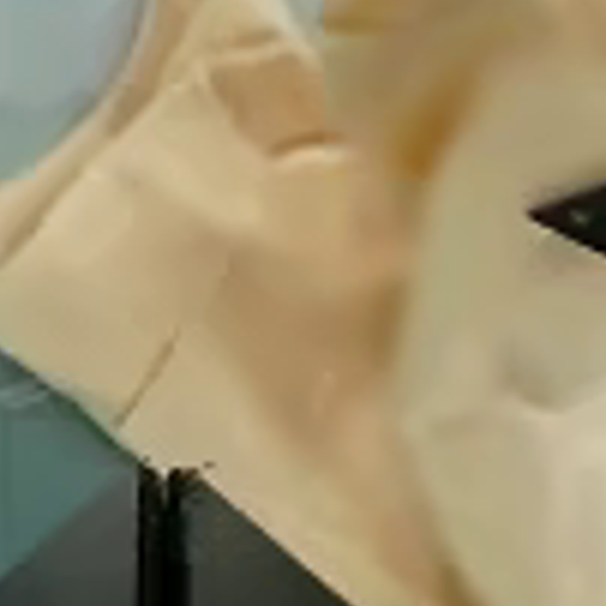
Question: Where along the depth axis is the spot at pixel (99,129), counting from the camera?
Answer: 462 mm

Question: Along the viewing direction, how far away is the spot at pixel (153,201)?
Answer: 469 mm

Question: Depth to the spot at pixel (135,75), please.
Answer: 472 mm

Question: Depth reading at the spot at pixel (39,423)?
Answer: 434 mm

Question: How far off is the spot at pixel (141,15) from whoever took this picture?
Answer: 477 mm

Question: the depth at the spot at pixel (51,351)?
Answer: 440 mm

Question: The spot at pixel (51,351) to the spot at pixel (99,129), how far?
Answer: 76 mm

